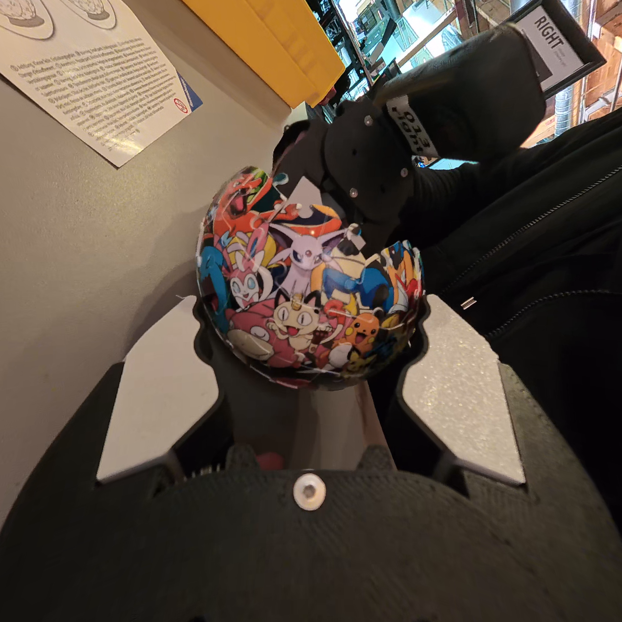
Operator: Range to point column 80, row 265?
(A) 3 cm
(B) 12 cm
(C) 6 cm
Robot: (B)
Operator: Now determine: point column 274, row 258 or point column 151, row 120, which is farther from the camera?
(A) point column 274, row 258
(B) point column 151, row 120
Robot: (B)
Operator: If you measured from the camera, how much farther would point column 263, row 381 be than point column 320, row 608?
(A) 21 cm
(B) 14 cm
Robot: (B)
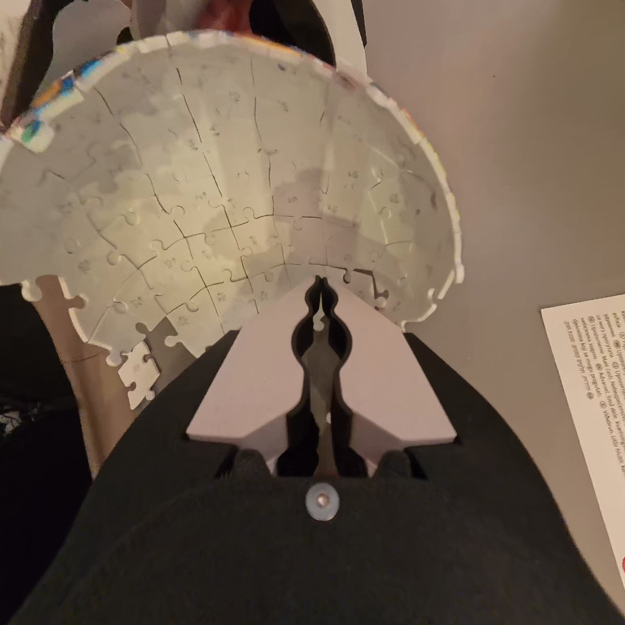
Operator: Range to point column 247, row 447?
(A) 12 cm
(B) 6 cm
Robot: (B)
Operator: Now determine: point column 144, row 452 or point column 574, row 505, which is farther from the camera?
(A) point column 144, row 452
(B) point column 574, row 505
Robot: (B)
Operator: If you measured from the camera, how much farther would point column 153, row 200 be than point column 500, row 524?
(A) 12 cm
(B) 7 cm
(C) 4 cm
Robot: (B)
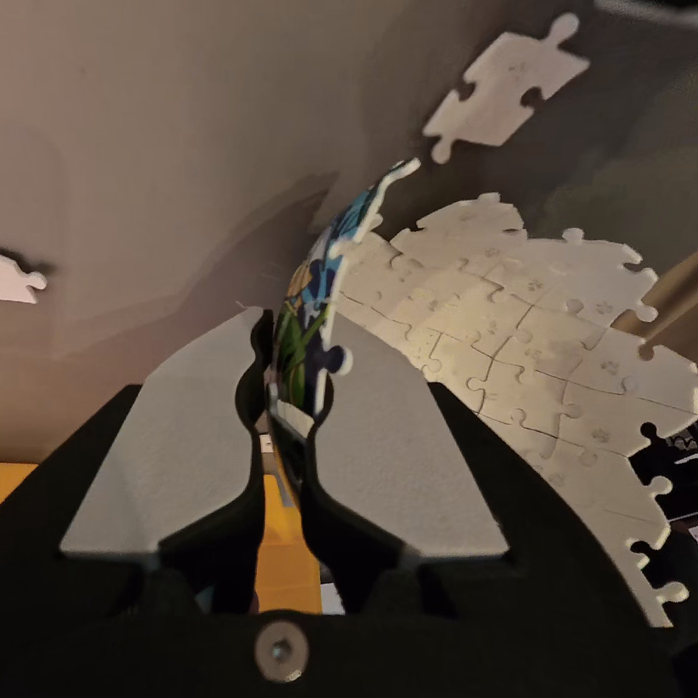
Operator: Range to point column 312, row 575?
(A) 19 cm
(B) 28 cm
Robot: (B)
Operator: Now determine: point column 363, row 437 or point column 90, row 184, which is farther from the camera?
(A) point column 363, row 437
(B) point column 90, row 184
Robot: (B)
Operator: If you measured from the camera, how much farther would point column 550, row 371 be than point column 277, row 429?
(A) 9 cm
(B) 13 cm
Robot: (A)
